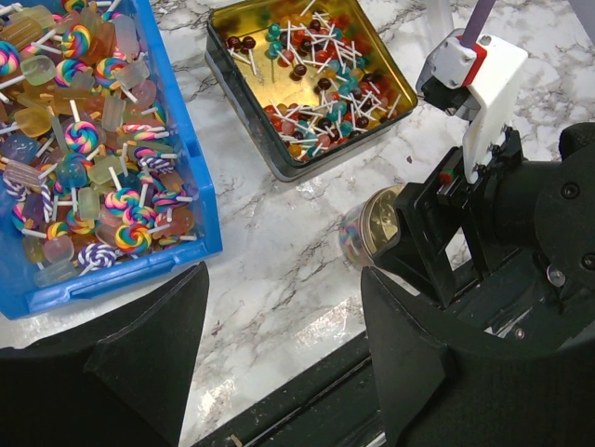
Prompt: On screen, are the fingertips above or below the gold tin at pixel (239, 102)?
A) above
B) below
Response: B

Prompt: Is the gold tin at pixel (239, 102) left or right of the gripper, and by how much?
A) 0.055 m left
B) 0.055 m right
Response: A

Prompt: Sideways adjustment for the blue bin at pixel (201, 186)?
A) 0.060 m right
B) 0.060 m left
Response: B

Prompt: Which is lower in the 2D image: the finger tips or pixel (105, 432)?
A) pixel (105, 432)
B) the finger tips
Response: A

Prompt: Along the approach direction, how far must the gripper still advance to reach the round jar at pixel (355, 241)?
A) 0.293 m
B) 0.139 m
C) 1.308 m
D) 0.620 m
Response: B

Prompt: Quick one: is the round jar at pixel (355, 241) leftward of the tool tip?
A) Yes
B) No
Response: B

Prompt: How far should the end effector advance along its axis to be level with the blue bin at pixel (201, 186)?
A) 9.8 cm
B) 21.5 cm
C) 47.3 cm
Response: A

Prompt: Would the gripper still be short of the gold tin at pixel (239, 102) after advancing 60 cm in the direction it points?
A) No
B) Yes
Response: A

